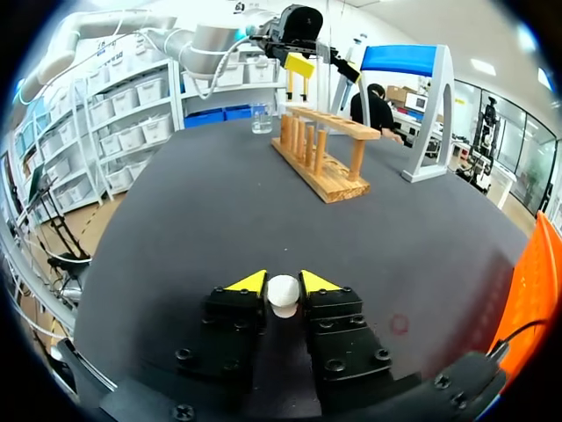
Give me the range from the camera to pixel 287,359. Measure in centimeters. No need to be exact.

It's roughly 8 centimeters from the lens.

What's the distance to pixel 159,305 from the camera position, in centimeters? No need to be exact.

Close to 11 centimeters.

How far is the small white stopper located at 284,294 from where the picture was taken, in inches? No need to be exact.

Roughly 4 inches.

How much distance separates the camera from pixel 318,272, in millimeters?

Its depth is about 138 millimeters.

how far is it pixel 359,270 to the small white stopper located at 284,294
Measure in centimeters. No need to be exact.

Looks like 8 centimeters.

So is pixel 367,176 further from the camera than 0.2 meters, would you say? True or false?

true

